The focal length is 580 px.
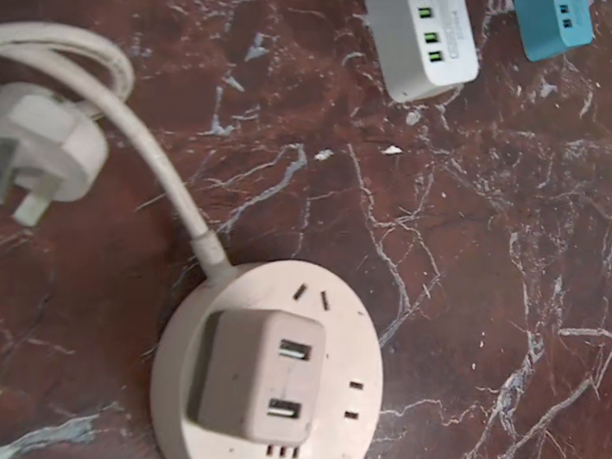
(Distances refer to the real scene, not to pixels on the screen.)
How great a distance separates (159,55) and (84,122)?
2.63 inches

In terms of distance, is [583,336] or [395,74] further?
[583,336]

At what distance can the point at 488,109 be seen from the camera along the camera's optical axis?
15.34 inches

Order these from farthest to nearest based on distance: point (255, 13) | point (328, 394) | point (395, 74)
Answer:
point (395, 74)
point (255, 13)
point (328, 394)

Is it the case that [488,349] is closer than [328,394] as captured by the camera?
No

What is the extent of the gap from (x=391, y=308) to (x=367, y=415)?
0.232 feet

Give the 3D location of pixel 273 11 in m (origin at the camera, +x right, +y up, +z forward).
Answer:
(-0.013, 0.098, 0.293)

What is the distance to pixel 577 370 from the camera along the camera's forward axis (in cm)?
42.5

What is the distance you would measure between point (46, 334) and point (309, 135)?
147 mm

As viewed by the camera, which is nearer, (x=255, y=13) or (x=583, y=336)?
(x=255, y=13)

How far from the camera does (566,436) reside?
406 mm

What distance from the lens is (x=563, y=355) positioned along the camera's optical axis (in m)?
0.415

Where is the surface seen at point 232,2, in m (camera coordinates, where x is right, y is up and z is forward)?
(-0.031, 0.097, 0.280)

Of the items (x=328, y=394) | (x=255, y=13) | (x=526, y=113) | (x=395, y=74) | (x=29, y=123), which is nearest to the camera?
(x=29, y=123)

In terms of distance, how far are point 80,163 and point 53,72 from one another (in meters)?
0.032

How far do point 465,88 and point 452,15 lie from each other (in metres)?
0.060

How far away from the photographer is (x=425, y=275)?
337 mm

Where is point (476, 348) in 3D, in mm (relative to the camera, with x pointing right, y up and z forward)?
(111, -72, 357)

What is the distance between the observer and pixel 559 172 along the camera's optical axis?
1.426 ft

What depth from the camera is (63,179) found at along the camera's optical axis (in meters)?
0.204

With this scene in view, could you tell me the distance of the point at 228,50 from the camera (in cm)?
27.6

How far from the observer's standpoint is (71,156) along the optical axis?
196 millimetres

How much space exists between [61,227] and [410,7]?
198mm
